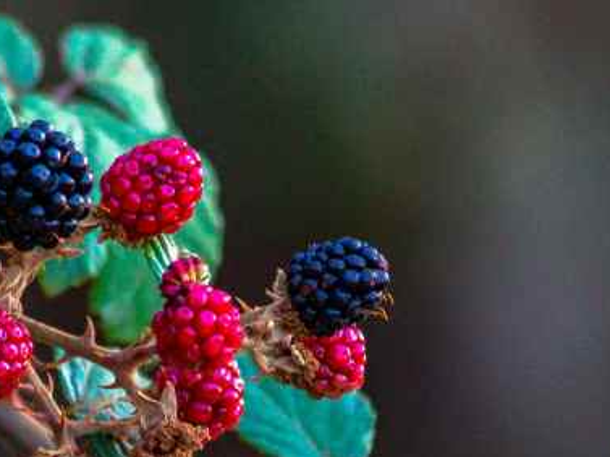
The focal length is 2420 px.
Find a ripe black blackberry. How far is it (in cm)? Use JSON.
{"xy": [33, 187], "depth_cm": 32.0}
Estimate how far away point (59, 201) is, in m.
0.323
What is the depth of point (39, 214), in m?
0.323
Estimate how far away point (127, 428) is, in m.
0.330
